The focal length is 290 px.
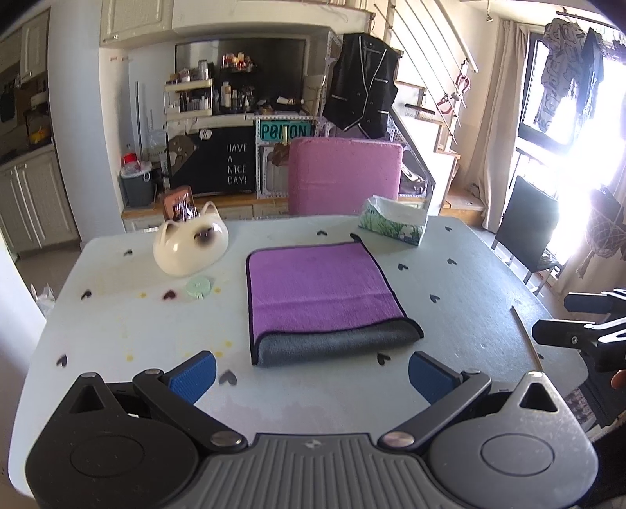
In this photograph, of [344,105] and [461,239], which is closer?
[461,239]

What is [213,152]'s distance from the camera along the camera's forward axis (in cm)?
172.0

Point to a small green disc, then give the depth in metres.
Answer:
(200, 283), 0.555 metres

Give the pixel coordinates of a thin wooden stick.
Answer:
(526, 337)

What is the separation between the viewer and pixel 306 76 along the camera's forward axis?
1.771 metres

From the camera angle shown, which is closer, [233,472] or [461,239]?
[233,472]

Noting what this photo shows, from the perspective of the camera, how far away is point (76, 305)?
18.79 inches

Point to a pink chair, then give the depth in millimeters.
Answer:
(344, 180), 1741 millimeters

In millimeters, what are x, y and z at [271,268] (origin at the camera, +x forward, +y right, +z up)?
(618, -86, 36)

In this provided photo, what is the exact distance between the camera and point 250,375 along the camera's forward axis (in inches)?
16.71

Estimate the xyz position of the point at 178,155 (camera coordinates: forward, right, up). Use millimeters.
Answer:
(1678, -893, 867)

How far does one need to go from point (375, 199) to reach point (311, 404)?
0.556 m

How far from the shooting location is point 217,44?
4.789 ft

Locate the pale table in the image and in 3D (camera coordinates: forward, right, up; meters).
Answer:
(470, 282), at (0.647, 0.391, 0.006)

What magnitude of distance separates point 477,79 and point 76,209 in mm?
3620

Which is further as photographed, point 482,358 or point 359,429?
point 482,358

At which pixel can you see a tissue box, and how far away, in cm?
(393, 225), 72.4 cm

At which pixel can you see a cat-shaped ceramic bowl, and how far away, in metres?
(191,245), 0.549 metres

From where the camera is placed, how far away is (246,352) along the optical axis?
456 mm

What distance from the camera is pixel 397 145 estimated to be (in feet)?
5.598

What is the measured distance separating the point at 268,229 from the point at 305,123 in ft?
4.265

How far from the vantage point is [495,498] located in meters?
0.036

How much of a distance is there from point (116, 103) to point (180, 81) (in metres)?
0.524
